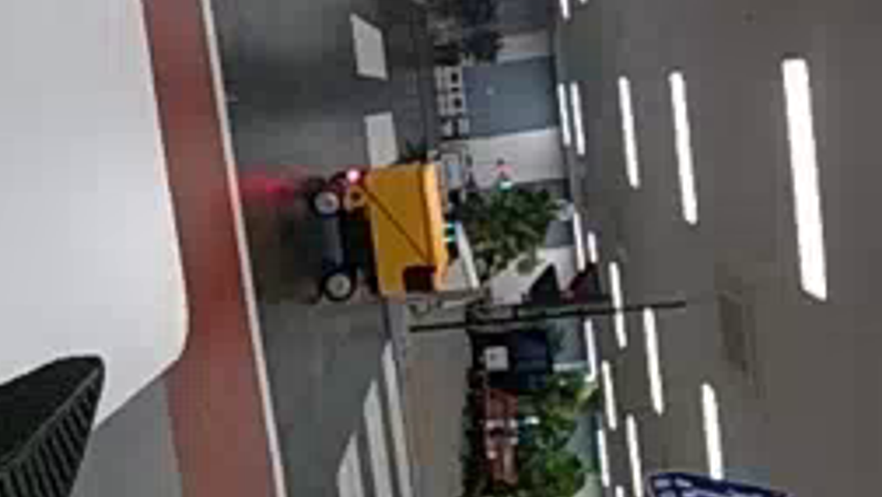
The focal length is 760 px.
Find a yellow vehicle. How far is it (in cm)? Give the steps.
Location: (379, 204)
Endpoints: (374, 168), (389, 297)
Apparent span = √((389 − 374)² + (297 − 168)²) = 130 px
Physical span ≈ 75.2 cm
Depth = focal length × physical span / apparent span = 760 × 75.2 / 130 = 439.6 cm
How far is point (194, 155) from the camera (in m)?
2.994
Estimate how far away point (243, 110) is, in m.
3.605
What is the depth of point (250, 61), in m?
3.824
